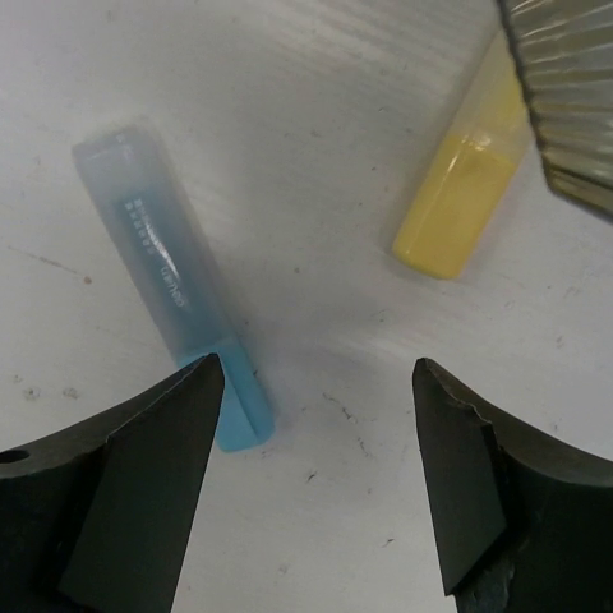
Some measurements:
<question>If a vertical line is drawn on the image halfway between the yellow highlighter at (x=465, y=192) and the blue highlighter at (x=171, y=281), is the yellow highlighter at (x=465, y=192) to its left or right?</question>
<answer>Right</answer>
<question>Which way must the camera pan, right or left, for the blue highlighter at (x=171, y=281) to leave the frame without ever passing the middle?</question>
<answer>Right</answer>
